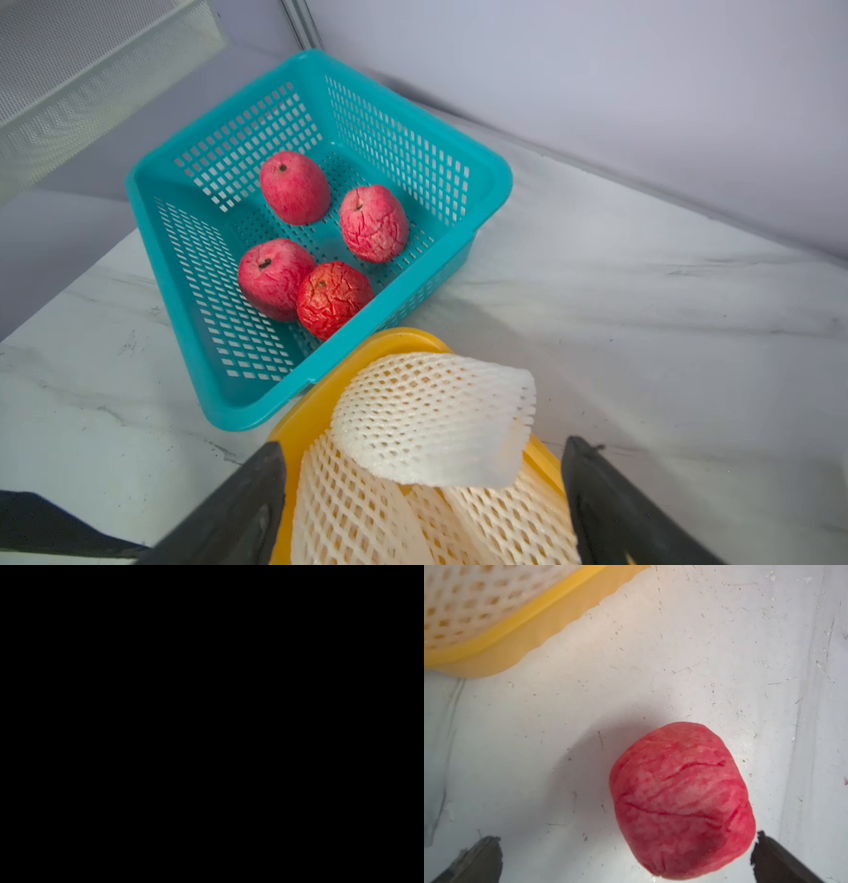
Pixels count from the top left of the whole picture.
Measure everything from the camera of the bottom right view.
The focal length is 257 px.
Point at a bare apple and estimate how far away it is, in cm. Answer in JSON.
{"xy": [681, 801], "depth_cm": 11.0}
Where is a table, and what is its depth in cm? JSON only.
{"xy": [786, 640], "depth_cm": 21.2}
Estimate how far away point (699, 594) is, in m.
0.202
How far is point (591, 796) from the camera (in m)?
0.165
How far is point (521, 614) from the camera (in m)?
0.108
